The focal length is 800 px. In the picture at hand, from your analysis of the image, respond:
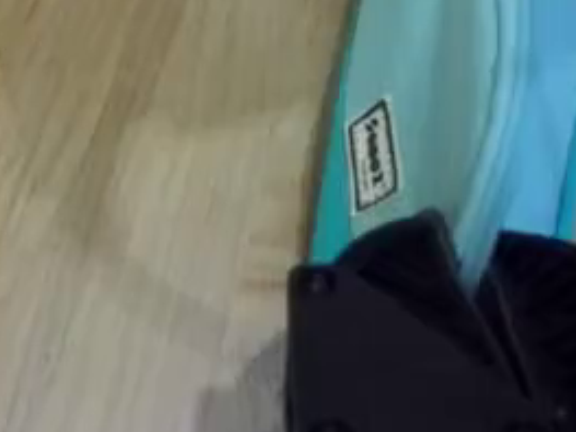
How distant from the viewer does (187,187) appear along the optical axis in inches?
10.56

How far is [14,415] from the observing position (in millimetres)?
226

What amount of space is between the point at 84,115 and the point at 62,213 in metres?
0.038

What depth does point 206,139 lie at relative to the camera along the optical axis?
10.95 inches

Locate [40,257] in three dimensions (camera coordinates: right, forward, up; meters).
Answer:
(-0.077, 0.247, -0.013)

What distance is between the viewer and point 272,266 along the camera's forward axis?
26.1 cm

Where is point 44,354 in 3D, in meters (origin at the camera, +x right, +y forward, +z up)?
(-0.071, 0.235, -0.040)

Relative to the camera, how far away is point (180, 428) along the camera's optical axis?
0.765 feet

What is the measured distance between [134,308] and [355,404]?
14.4 cm

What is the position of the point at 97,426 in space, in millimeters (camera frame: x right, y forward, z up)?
(-54, 229, -59)

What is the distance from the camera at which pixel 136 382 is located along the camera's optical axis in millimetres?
237

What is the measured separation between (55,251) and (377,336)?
15.1 centimetres

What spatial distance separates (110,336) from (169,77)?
9.8 cm

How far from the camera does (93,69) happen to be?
28.2 centimetres

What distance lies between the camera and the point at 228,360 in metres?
0.245

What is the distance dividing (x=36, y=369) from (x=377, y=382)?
0.476ft

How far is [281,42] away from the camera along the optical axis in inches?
11.97
